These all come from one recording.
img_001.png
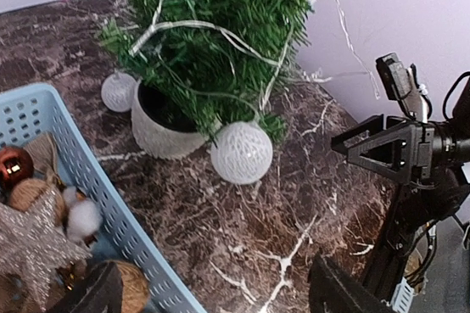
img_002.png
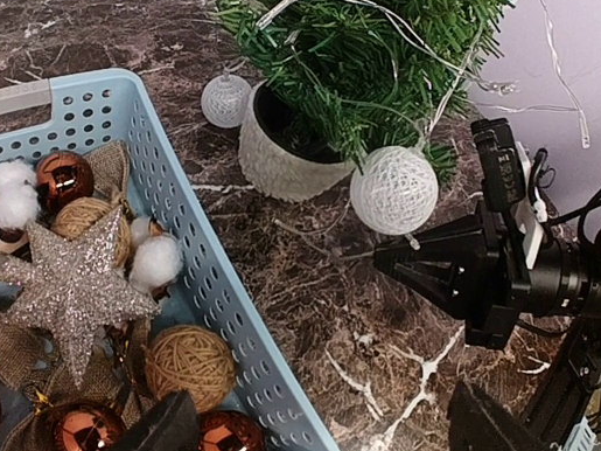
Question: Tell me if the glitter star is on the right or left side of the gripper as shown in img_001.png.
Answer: left

